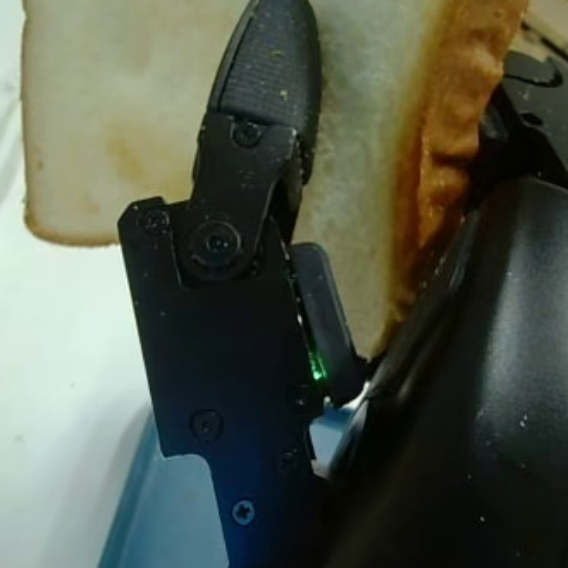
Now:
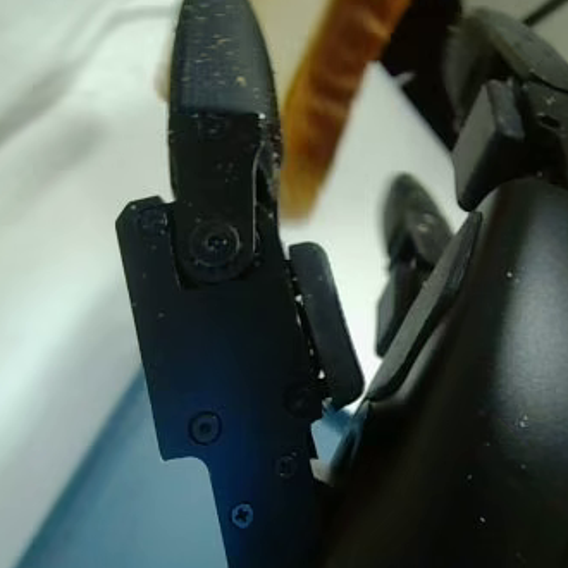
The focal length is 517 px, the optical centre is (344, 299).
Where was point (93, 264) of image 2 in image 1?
[76, 350]
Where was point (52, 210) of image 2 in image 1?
[23, 312]
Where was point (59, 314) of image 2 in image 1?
[54, 407]
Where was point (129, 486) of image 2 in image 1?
[166, 551]
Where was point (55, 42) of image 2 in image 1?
out of view
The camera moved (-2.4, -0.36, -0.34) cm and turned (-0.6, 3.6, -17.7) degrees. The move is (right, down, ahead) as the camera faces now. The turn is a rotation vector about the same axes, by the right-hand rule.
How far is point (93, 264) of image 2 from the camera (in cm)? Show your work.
Same point in image 1: (76, 350)
Lens distortion: small
With the camera's turn undone = (76, 350) rotated by (0.6, -3.6, 17.7) degrees = (32, 254)
Shift in x = 32 - 93 = -61 px
Pixels from centre = 32 - 344 = -312 px
Depth = (focal length * move right - pixels from centre * move ahead) / shift = (517 * (-2.4) - (-312) * (-0.34)) / (-61) = (-1240.8 - 106.08) / (-61) = -1346.88 / (-61) = 22.1 cm
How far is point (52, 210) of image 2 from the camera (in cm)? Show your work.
Same point in image 1: (23, 312)
Lens distortion: small
With the camera's turn undone = (23, 312) rotated by (0.6, -3.6, 17.7) degrees = (-11, 200)
Shift in x = -11 - 52 = -63 px
Pixels from centre = -11 - 344 = -355 px
Depth = (focal length * move right - pixels from centre * move ahead) / shift = (517 * (-2.4) - (-355) * (-0.34)) / (-63) = (-1240.8 - 120.7) / (-63) = -1361.5 / (-63) = 21.6 cm
